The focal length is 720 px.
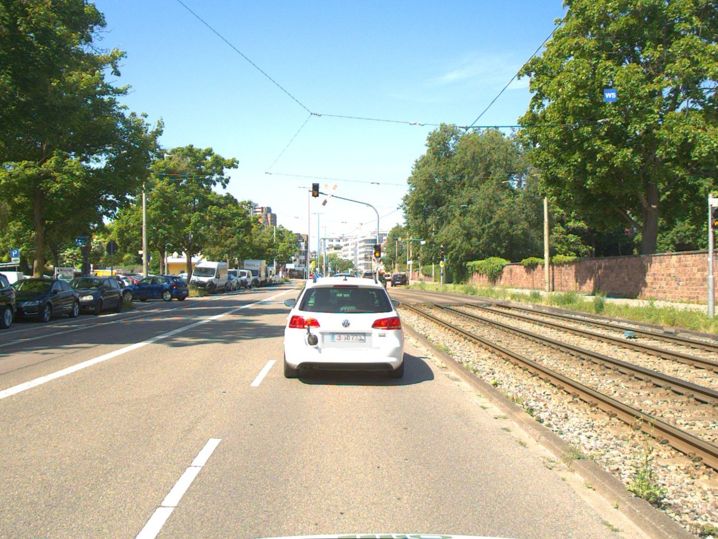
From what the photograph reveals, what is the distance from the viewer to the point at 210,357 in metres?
13.0

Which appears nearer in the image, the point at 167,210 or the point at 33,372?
the point at 33,372

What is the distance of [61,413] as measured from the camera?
7.76 metres

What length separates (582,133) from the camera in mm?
31706

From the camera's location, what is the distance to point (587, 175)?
3297cm

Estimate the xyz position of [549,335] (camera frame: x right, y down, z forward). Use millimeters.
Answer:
(4750, 1571, 18070)

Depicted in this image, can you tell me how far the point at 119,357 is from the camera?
12912mm

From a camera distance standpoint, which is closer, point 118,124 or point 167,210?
point 118,124

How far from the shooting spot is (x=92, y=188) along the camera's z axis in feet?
101

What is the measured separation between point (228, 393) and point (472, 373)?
3696 mm

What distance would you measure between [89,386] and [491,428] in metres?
5.49

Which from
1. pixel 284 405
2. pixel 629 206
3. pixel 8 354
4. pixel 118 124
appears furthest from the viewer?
pixel 629 206

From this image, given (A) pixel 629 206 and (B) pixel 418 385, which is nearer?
(B) pixel 418 385

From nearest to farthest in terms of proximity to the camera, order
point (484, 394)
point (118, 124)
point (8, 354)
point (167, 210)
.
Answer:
point (484, 394), point (8, 354), point (118, 124), point (167, 210)

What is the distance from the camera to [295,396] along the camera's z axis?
9.11 m

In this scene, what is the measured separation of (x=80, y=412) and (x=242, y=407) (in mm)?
1754

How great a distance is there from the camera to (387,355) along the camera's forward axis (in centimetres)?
948

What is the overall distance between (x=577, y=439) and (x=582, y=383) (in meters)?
3.12

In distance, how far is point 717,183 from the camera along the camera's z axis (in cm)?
3479

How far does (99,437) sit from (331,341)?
357cm

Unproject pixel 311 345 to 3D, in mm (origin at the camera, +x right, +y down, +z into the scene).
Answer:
(-625, 939, 9424)

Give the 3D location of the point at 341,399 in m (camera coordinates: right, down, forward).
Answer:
(-0.22, 1.52, 8.91)

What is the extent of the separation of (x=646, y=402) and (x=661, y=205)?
30.7m
